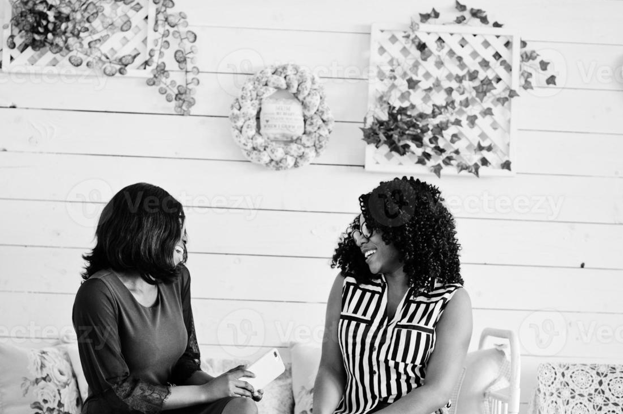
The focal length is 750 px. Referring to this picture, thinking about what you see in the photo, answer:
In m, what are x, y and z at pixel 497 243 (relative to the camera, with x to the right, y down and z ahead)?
(0.62, 0.12, 2.53)

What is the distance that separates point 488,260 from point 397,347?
76 centimetres

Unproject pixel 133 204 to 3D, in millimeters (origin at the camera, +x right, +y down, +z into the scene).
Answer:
(-436, -6, 1830)

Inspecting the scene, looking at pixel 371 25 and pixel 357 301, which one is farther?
pixel 371 25

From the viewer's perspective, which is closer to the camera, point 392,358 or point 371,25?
point 392,358

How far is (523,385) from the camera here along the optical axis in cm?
250

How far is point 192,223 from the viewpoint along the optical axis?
2.44 meters

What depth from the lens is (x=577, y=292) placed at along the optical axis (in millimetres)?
2549

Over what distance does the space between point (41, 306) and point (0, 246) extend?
9.3 inches

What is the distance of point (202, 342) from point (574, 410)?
1170mm

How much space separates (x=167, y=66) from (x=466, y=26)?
993mm

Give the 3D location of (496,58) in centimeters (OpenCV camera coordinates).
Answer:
(62, -49, 254)

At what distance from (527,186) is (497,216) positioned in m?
0.15

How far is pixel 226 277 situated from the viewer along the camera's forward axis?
245 cm

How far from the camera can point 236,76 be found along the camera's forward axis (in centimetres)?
247

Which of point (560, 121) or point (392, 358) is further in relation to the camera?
point (560, 121)

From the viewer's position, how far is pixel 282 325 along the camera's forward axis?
246cm

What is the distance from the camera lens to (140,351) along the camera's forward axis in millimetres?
1797

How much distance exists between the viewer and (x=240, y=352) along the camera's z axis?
2.45 m

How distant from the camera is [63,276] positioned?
2.41 metres

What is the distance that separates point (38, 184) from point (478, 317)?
1508mm
